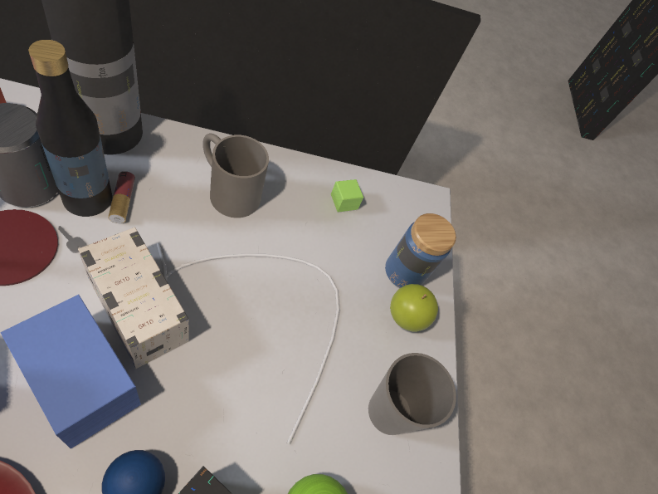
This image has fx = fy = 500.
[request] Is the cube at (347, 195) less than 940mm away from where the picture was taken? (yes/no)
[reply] Yes.
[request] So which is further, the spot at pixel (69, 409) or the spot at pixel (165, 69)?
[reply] The spot at pixel (165, 69).
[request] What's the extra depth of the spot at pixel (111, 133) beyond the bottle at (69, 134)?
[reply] Approximately 142mm.
